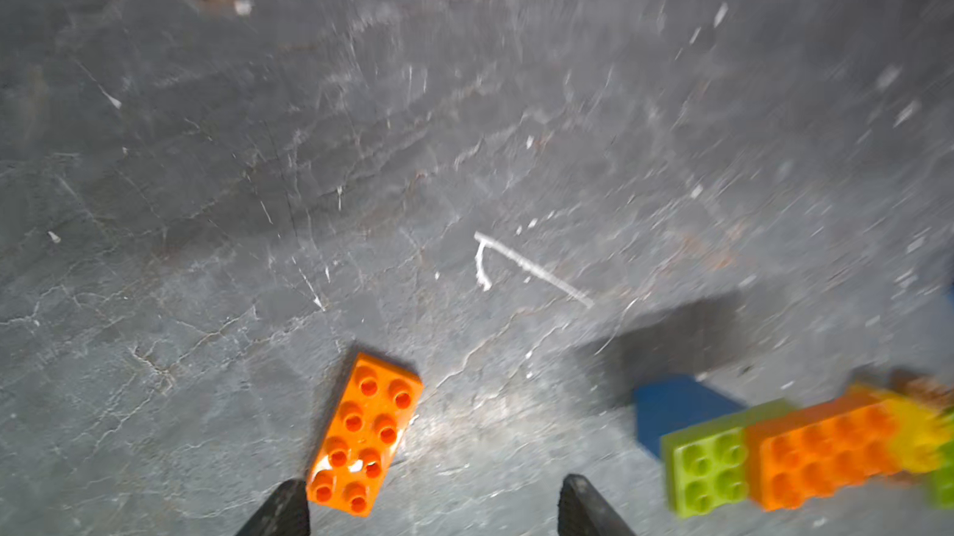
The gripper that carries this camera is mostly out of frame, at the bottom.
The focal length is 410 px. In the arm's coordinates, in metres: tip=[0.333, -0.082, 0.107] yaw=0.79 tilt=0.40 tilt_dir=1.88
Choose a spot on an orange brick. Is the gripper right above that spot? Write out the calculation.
Orange brick: at (383, 390)
Spot straight below the gripper: (394, 375)
Offset right in the image ≈ -0.005 m
Offset up in the image ≈ -0.006 m
Image right, in the arm's axes = (cos(yaw), sin(yaw)) = (cos(0.79), sin(0.79)) = (0.704, 0.710)
Image up, in the arm's axes = (-sin(yaw), cos(yaw)) = (-0.710, 0.704)
Move = offset right × image right + offset up × image up = -0.005 × (0.704, 0.710) + (-0.006) × (-0.710, 0.704) = (0.001, -0.008) m
New position = tip + move = (0.333, -0.082) + (0.001, -0.008) = (0.334, -0.090) m
Length of the move = √(0.001² + (-0.008)²) = 0.008 m
Lined up (within 0.02 m)? 0.008 < 0.02, so yes
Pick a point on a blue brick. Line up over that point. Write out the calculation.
Blue brick: at (675, 403)
Spot straight below the gripper: (394, 375)
Offset right in the image ≈ 0.138 m
Offset up in the image ≈ -0.023 m
Image right, in the arm's axes = (cos(yaw), sin(yaw)) = (cos(0.79), sin(0.79)) = (0.704, 0.710)
Image up, in the arm's axes = (-sin(yaw), cos(yaw)) = (-0.710, 0.704)
Move = offset right × image right + offset up × image up = 0.138 × (0.704, 0.710) + (-0.023) × (-0.710, 0.704) = (0.113, 0.082) m
New position = tip + move = (0.333, -0.082) + (0.113, 0.082) = (0.446, 0.000) m
Length of the move = √(0.113² + 0.082²) = 0.140 m
Already lined up (within 0.02 m)? 0.140 ≥ 0.02, so no
